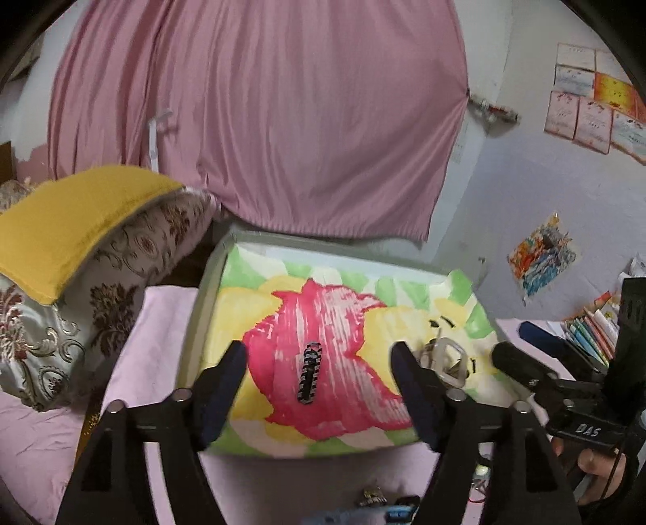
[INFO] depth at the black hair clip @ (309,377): 7in
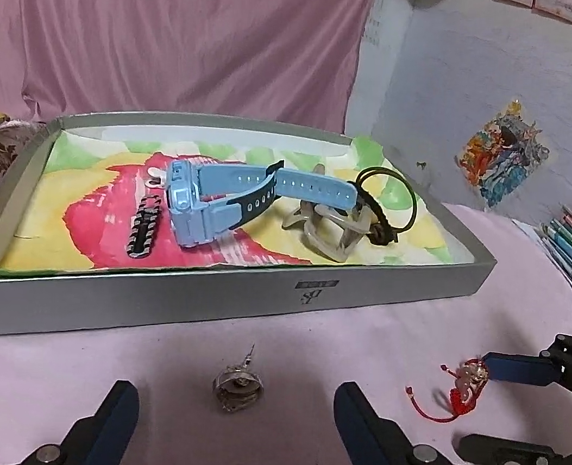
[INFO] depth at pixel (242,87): 47in
